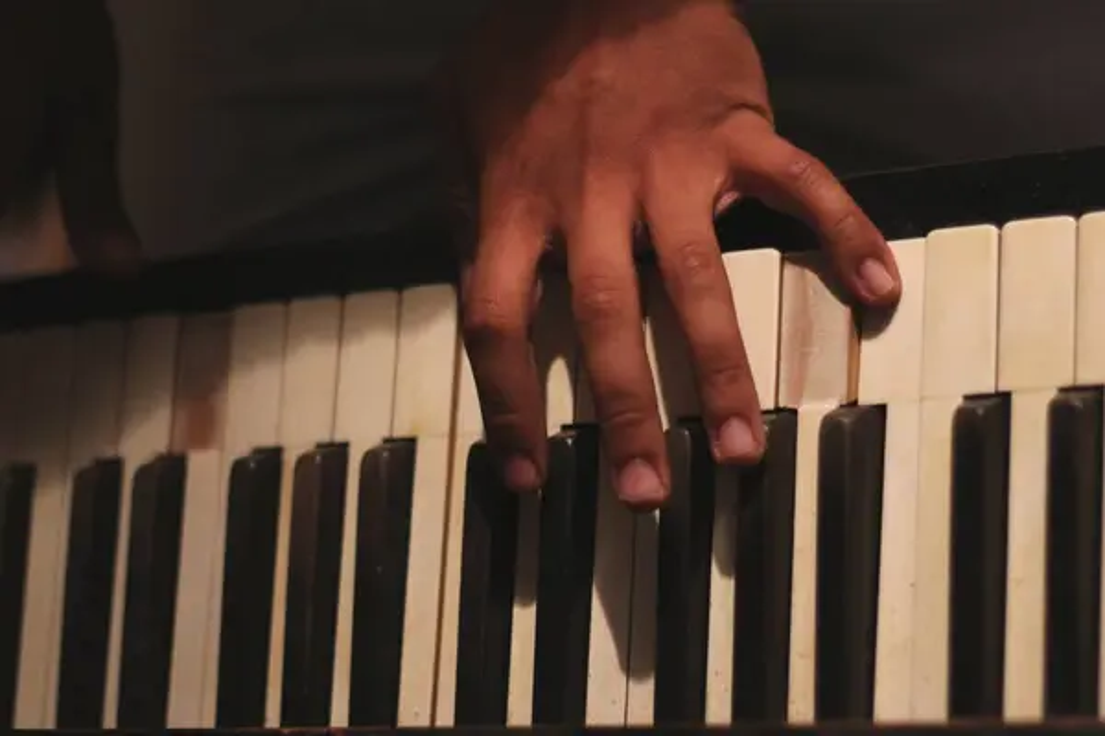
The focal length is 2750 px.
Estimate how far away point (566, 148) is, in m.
0.888
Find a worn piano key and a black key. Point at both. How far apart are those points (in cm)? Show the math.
Worn piano key: pixel (1030, 402), depth ≈ 80.7 cm
Black key: pixel (1074, 551), depth ≈ 78.8 cm
Offset in the image plane ≈ 4.3 cm
Depth offset = 80.7 - 78.8 = 1.9 cm
Distance = √(offset in the image plane² + depth offset²) = √(4.3² + 1.9²) = 4.7 cm
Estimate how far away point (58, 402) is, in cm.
98.7
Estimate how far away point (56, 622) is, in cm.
96.5
